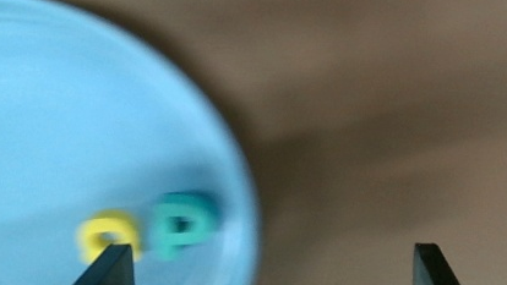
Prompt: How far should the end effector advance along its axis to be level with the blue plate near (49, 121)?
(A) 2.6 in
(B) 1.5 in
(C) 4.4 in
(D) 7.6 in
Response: (B) 1.5 in

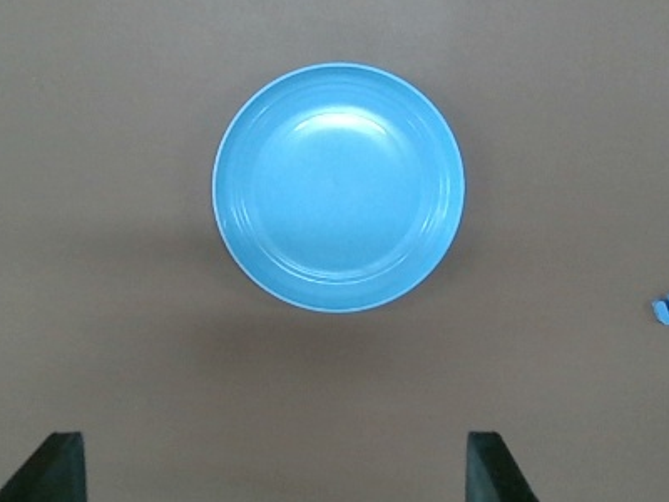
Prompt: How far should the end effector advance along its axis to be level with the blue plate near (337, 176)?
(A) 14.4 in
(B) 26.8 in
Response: (A) 14.4 in

